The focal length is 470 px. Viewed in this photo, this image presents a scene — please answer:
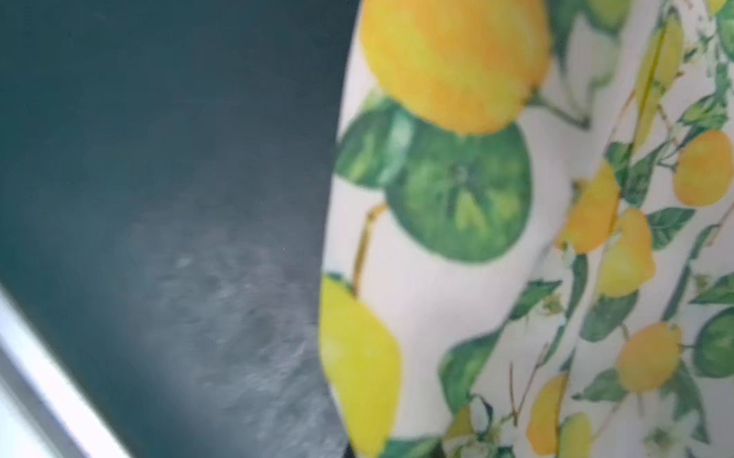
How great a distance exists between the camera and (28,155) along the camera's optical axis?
16.4 centimetres

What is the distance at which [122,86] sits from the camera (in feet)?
0.527

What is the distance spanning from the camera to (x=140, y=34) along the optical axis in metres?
0.159

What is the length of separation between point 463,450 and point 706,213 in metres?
0.113

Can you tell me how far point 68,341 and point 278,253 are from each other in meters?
0.076

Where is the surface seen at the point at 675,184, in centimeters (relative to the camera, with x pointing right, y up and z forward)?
(10.9, 1.5, 15.9)

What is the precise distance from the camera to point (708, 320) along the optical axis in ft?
0.524

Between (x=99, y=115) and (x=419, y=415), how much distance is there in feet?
0.465

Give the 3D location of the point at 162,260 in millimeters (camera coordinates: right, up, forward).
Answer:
(-69, -9, 163)

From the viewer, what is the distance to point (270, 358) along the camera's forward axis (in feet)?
0.535

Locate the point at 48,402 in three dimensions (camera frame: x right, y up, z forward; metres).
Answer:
(-0.106, -0.053, 0.168)

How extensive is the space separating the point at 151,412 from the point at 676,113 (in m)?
0.204

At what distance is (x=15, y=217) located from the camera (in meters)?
0.166

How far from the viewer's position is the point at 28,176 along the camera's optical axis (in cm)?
16.5

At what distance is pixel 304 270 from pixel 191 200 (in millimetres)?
45

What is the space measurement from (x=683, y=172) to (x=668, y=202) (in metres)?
0.012

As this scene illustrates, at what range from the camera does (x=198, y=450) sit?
16.7cm

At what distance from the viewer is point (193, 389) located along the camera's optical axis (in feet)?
0.543
